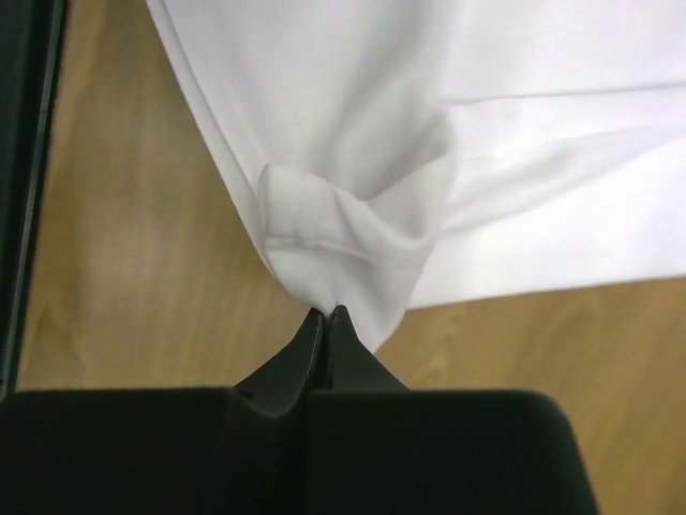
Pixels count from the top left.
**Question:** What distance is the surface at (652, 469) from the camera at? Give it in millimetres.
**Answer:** 270 millimetres.

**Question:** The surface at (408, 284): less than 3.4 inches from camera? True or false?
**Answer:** False.

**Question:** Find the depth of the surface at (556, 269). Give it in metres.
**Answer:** 0.209 metres.

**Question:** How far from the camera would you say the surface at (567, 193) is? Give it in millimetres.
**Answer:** 193 millimetres.

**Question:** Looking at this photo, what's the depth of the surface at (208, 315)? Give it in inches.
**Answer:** 7.5 inches.

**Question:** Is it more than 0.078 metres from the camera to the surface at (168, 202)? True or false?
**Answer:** True.

